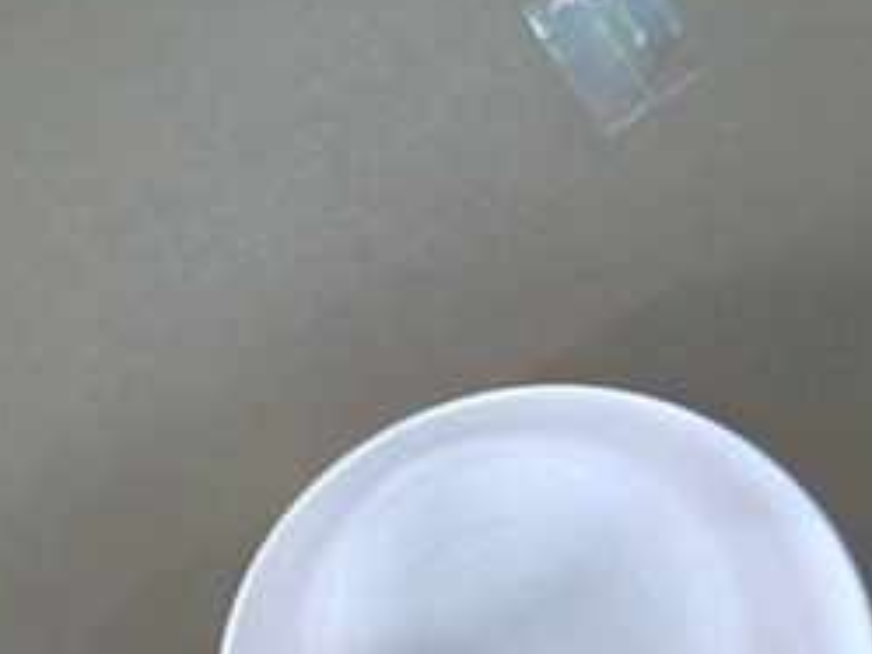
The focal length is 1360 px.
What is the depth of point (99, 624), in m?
0.290
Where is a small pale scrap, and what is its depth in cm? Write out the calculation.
Location: (611, 26)
Opposite edges: (565, 74), (670, 4)
Size in the image = sqrt((670 - 565)^2 + (74 - 4)^2) = 126 px
Physical size ≈ 2.4 cm
Depth = focal length * physical size / size in the image = 1360 * 2.4 / 126 = 25.9 cm
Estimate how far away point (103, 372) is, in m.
0.281
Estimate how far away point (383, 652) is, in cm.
28.7
